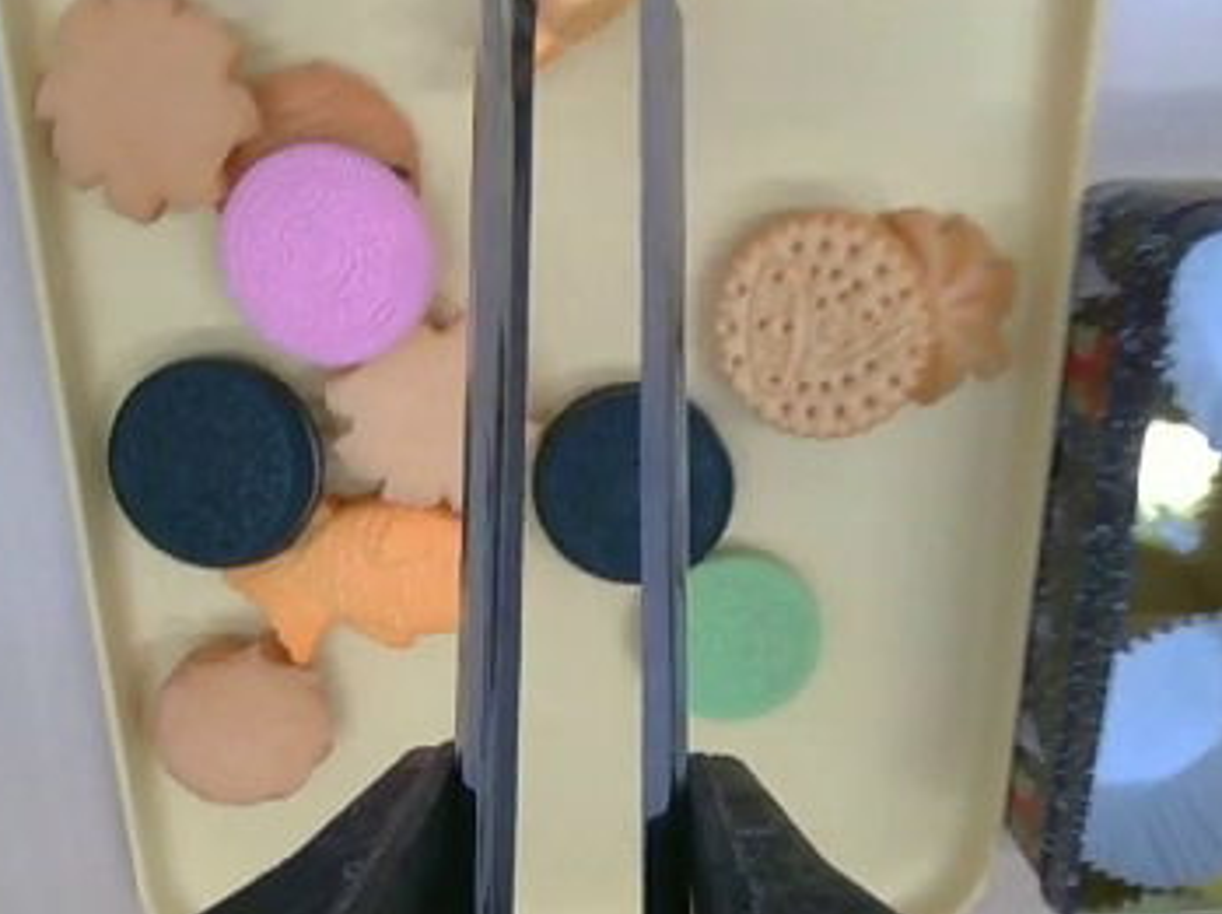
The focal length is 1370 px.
Give a pixel on a black cookie, and its distance along the optical axis in m.
(218, 453), 0.291 meters

Locate a pink cookie with one point.
(330, 250)

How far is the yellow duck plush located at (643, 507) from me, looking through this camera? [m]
I'd need a view that shows the yellow duck plush, and this one doesn't.

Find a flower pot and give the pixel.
I can't see the flower pot here.

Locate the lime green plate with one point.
This image doesn't seem to have a lime green plate in it.

